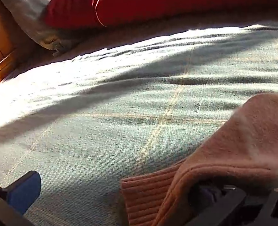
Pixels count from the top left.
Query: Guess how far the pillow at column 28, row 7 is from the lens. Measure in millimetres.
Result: 710 mm
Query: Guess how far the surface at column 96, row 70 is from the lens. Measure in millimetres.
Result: 446 mm
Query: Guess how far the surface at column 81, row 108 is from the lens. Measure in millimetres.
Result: 342 mm
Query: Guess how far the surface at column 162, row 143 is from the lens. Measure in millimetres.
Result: 228 mm
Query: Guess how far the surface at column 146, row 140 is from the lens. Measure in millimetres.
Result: 239 mm
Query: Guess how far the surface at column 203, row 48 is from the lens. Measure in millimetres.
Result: 385 mm
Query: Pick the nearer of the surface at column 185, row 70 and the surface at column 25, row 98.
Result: The surface at column 185, row 70
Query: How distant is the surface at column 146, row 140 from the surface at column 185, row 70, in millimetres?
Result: 150 mm
